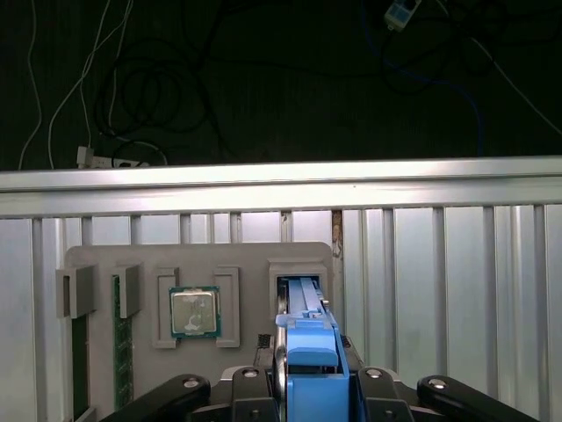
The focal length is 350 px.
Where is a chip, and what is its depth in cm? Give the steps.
Pixel: (194, 311)
Endpoints: (194, 287), (195, 337)
Size in pixels = sqrt((195 - 194)^2 + (337 - 287)^2) = 50 px
Physical size ≈ 3.7 cm
Depth = focal length * physical size / size in pixels = 350 * 3.7 / 50 = 25.9 cm
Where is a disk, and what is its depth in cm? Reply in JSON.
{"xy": [309, 347], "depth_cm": 11.6}
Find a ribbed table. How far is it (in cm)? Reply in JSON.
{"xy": [438, 281], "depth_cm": 27.3}
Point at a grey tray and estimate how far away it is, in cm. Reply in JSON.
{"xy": [247, 265], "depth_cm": 26.5}
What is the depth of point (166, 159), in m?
1.113
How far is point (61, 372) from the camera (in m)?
0.274
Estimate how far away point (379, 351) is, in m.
0.273
